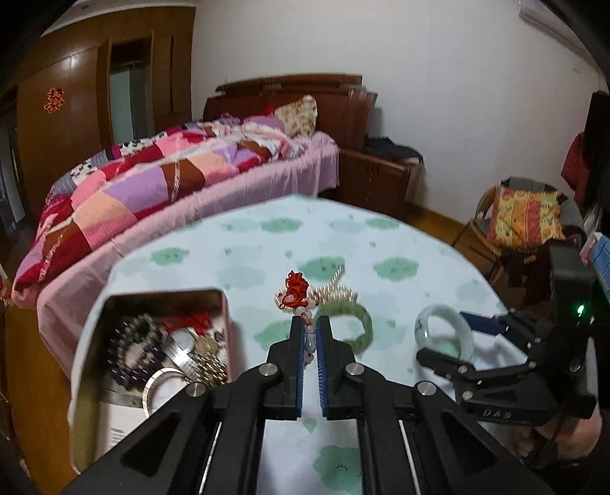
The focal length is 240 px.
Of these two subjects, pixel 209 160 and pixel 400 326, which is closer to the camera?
pixel 400 326

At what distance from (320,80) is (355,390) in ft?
6.720

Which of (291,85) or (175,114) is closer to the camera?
(291,85)

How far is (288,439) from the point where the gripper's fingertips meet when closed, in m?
0.112

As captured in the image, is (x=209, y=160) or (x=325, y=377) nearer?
(x=325, y=377)

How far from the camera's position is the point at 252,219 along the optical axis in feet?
1.315

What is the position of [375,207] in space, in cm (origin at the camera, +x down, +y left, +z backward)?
(-39.1, -47.7, -157.7)

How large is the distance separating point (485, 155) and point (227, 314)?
74.79 inches

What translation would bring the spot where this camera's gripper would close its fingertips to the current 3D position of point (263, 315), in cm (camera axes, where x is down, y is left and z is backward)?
(2.4, 4.9, -12.5)

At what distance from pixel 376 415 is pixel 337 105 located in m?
1.862

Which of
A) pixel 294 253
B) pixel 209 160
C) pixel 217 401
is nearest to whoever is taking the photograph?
pixel 217 401

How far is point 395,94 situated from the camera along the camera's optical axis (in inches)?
53.09

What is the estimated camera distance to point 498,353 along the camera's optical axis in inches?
7.95

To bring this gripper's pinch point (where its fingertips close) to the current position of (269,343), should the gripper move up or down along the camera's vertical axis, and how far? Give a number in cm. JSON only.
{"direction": "down", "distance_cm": 4.8}

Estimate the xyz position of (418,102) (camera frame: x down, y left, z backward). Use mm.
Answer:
(-1189, -822, -1290)

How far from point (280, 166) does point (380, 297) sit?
3.552 ft

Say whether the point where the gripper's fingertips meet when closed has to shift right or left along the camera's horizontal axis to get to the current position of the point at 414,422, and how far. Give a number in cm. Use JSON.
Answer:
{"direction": "right", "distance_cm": 3.6}

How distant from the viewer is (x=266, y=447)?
14.4 centimetres

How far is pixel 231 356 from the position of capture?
0.181 meters

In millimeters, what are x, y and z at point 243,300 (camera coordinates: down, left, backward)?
(45, 76, -271)

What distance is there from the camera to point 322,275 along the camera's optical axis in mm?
309

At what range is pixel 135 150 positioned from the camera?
1.334 m

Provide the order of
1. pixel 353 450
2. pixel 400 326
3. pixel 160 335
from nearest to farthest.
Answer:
pixel 353 450, pixel 160 335, pixel 400 326

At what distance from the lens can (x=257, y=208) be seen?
0.429 m

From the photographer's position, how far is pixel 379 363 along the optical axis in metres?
0.212

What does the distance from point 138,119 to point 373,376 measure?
393.6 centimetres

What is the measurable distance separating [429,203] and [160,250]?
6.172ft
